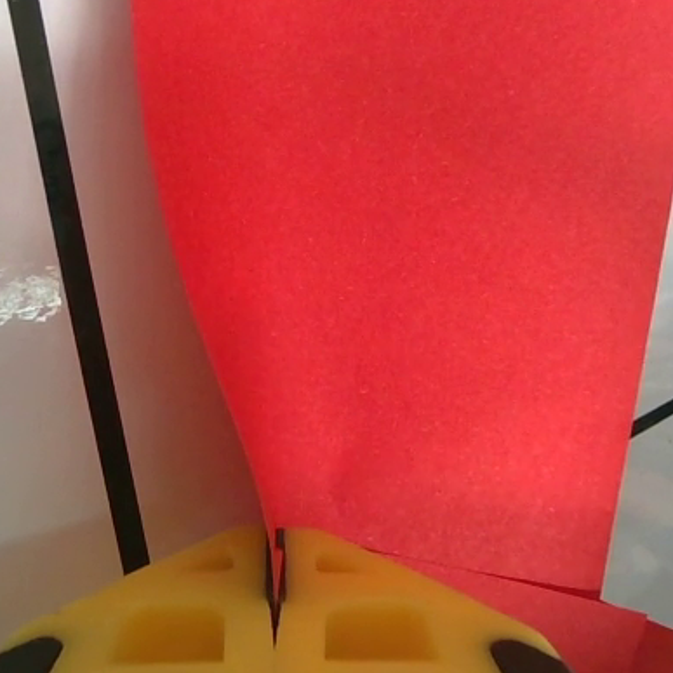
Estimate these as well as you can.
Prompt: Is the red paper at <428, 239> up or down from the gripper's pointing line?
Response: up

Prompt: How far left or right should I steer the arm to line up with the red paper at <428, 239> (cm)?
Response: right: 2.7 centimetres

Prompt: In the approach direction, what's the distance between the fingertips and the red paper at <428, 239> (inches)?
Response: 1.8 inches

